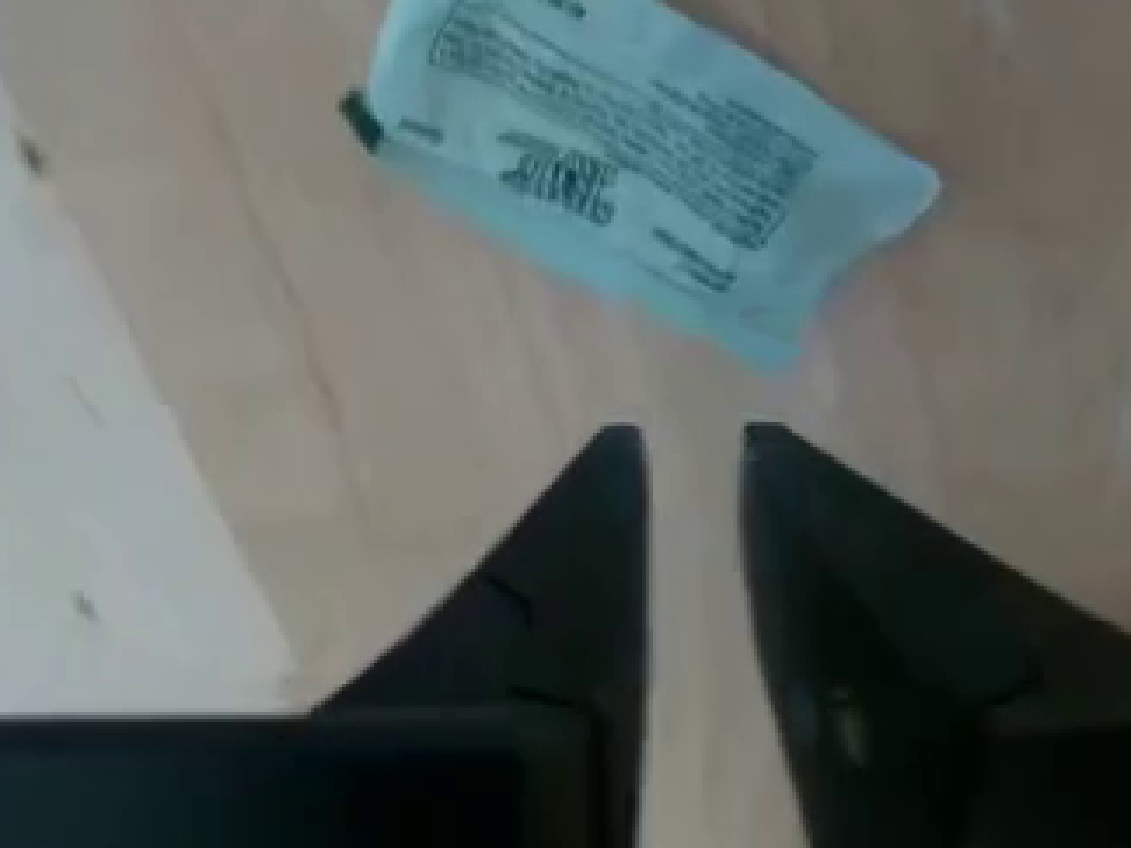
Give me the longest visible dimension of the pale green-and-white Stevia packet at column 574, row 113. Report lengths in centimeters. Use a full sentence.
The longest visible dimension of the pale green-and-white Stevia packet at column 574, row 113 is 5.8 cm.

Tell me how far into the scene the pale green-and-white Stevia packet at column 574, row 113 sits, measured from the camera. Report lengths in centimeters. Use a full sentence.
The depth of the pale green-and-white Stevia packet at column 574, row 113 is 12.3 cm.

